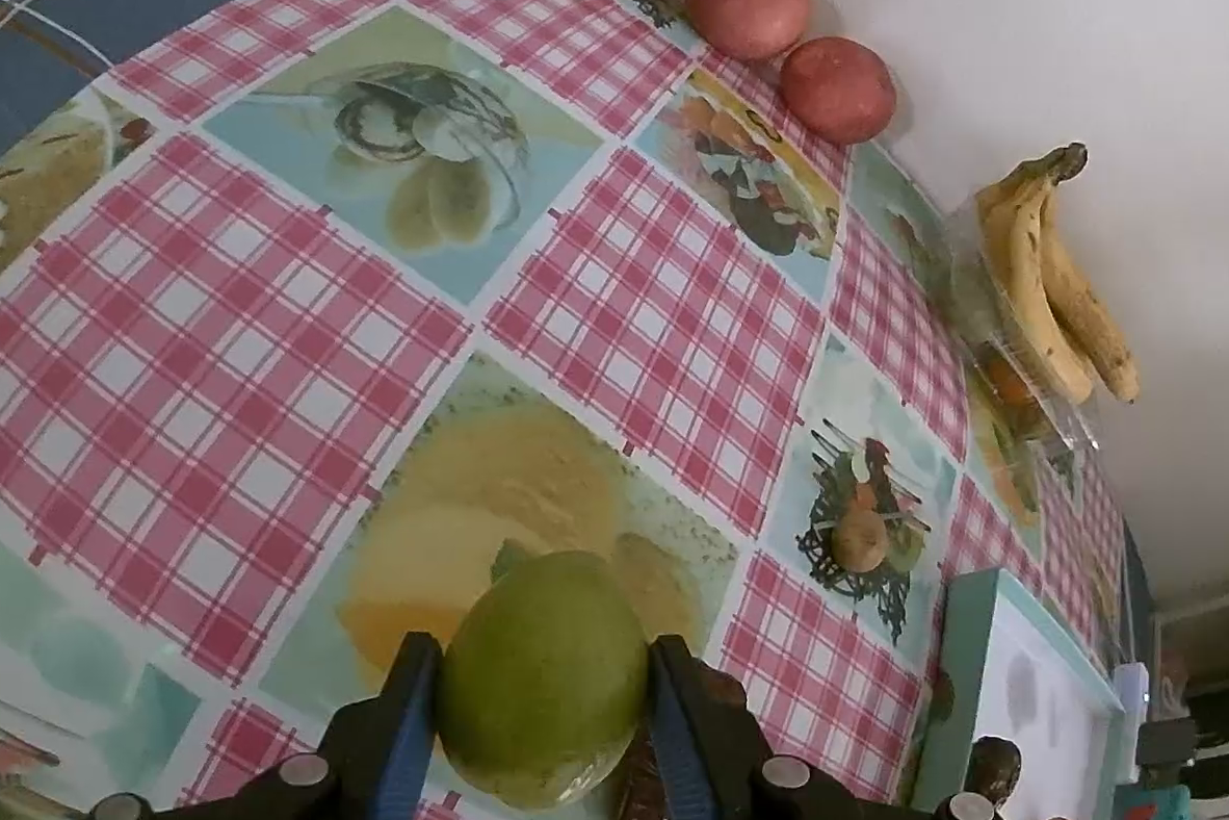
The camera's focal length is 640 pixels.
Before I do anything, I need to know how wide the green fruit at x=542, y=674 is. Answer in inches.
about 1.5 inches
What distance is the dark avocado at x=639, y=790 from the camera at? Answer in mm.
about 161 millimeters
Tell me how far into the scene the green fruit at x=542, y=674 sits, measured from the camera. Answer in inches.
about 4.2 inches
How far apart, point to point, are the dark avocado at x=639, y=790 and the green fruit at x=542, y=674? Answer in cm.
about 8.1 centimeters
